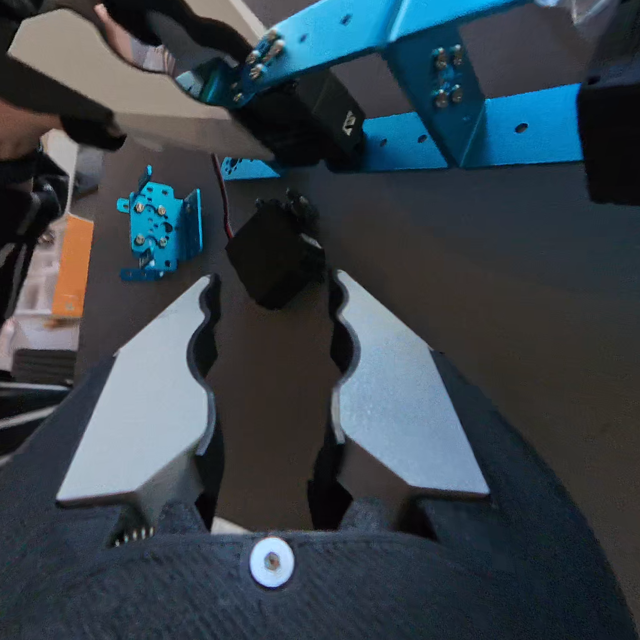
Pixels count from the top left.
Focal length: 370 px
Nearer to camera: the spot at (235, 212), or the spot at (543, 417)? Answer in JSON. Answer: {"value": "spot at (543, 417)"}
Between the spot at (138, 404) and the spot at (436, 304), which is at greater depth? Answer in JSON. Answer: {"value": "spot at (436, 304)"}
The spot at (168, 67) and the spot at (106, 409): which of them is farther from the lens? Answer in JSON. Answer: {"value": "spot at (168, 67)"}
